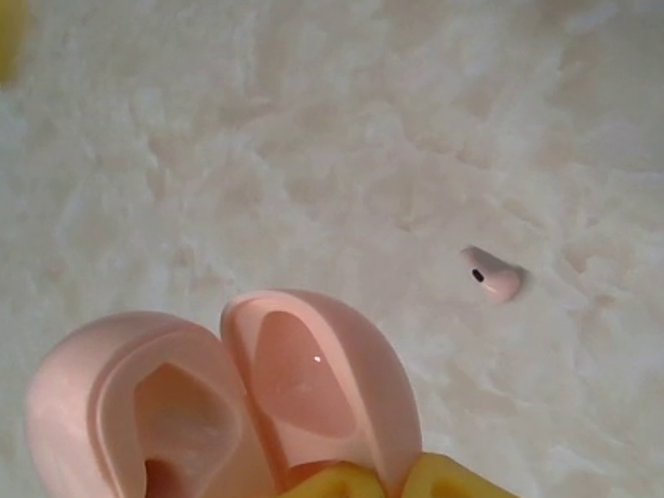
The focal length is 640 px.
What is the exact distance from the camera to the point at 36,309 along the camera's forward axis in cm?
44.5

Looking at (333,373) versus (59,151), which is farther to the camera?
(59,151)

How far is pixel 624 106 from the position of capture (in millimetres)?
275

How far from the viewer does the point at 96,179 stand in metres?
0.457

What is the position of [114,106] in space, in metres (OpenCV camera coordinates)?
(-0.155, -0.103, 0.474)

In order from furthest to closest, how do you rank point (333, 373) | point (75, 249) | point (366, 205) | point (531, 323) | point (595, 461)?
point (75, 249) > point (366, 205) > point (531, 323) > point (595, 461) > point (333, 373)

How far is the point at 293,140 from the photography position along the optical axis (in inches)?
14.69

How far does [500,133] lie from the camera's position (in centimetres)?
30.4

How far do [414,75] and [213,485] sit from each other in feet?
0.939

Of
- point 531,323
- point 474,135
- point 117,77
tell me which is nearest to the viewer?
point 531,323

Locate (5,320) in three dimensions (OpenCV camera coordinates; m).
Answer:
(-0.223, 0.049, 0.458)

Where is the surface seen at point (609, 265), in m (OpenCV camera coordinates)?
(0.116, 0.007, 0.257)

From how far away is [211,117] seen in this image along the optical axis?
0.416 metres

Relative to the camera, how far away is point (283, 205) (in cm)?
36.1

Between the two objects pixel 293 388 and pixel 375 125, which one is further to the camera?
pixel 375 125

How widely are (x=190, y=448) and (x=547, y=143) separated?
0.794ft

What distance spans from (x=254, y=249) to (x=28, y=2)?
0.391 m

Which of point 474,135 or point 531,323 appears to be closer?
point 531,323

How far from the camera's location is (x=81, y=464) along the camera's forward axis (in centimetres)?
8.4

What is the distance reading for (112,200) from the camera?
1.445 feet

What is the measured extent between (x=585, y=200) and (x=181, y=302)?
9.06 inches

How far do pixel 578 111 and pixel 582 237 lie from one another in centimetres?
6.2

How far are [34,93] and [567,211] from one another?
445 mm
